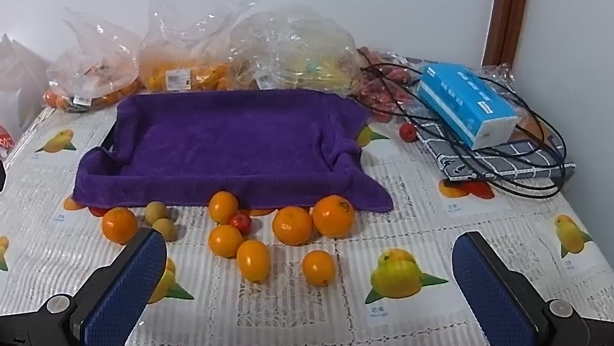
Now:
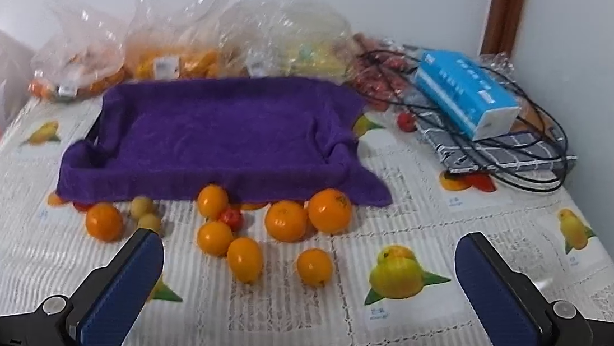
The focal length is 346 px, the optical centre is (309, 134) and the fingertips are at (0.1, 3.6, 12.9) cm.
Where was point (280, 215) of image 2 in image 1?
[286, 220]
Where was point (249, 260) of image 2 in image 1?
[257, 261]
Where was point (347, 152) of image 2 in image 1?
[350, 161]
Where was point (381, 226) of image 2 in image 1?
[383, 231]
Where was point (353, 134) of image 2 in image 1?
[357, 144]
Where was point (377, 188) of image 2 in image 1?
[379, 195]
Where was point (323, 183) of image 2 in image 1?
[328, 190]
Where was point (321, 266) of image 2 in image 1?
[325, 267]
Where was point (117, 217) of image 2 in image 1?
[132, 221]
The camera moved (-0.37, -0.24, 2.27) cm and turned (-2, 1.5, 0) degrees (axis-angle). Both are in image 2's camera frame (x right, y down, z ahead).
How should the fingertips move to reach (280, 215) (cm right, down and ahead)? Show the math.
Same point in image 1: (286, 220)
Lens distortion: small
Without the rotation = (286, 220) rotated by (2, -1.5, 0) degrees = (277, 207)
Shift in y = 207 − 215 = -8 px, too small to triangulate
Depth by eye ≈ 31.6 cm
Right of the camera ≈ -2.7 cm
Down from the camera ≈ 7.6 cm
From the fingertips = (right, down, depth) − fingertips = (-2.7, 7.6, 31.6) − (0.1, 3.6, 12.9) = (-2.8, 4.0, 18.7) cm
Between the fingers? no
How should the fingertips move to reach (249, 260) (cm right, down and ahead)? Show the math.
Same point in image 1: (257, 261)
Lens distortion: small
Without the rotation = (257, 261) rotated by (2, -1.5, 0) degrees = (248, 248)
Shift in y = 248 − 260 = -12 px
Pixels from centre = 248 − 134 = 114 px
Depth = (focal length × move down − pixels from centre × move ahead) ÷ shift = (346 × (-0.24) − 114 × 2.27) ÷ (-12) = (-83.04 − 258.78) ÷ (-12) = -341.82 ÷ (-12) = 28.5 cm
Right of the camera ≈ -5.3 cm
Down from the camera ≈ 11.0 cm
From the fingertips = (right, down, depth) − fingertips = (-5.3, 11.0, 28.5) − (0.1, 3.6, 12.9) = (-5.4, 7.4, 15.6) cm
Between the fingers? no
